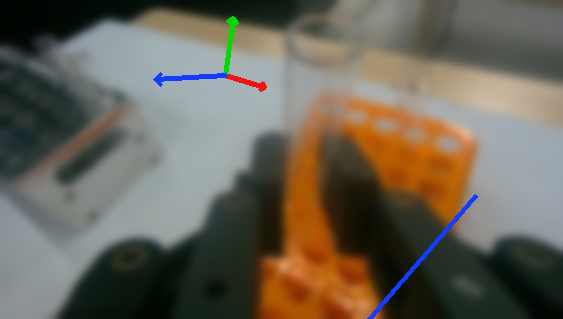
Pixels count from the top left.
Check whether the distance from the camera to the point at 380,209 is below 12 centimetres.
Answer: Yes.
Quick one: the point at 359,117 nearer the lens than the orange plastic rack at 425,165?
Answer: No.
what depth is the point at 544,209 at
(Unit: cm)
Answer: 21.4 centimetres.
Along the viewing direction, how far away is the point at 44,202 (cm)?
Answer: 21.1 centimetres.
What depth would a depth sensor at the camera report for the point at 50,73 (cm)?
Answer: 28.0 centimetres.
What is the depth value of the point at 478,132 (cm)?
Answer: 26.7 centimetres.
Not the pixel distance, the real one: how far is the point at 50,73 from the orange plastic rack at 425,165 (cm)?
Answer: 34.5 centimetres.
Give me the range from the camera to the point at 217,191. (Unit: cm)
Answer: 25.8 centimetres.
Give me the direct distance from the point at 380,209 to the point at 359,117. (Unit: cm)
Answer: 17.4 centimetres.
